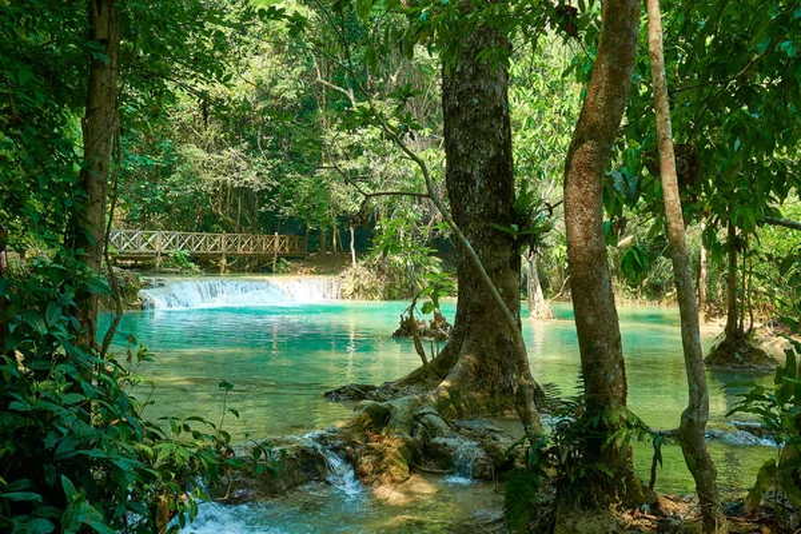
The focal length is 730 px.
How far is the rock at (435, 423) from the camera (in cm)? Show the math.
Edges: (413, 428), (452, 428)
True span ≈ 28.8 cm
Span in pixels = 452 - 413 = 39 px
Distance from the camera = focal length * true span / span in pixels = 730 * 28.8 / 39 = 539.1 cm
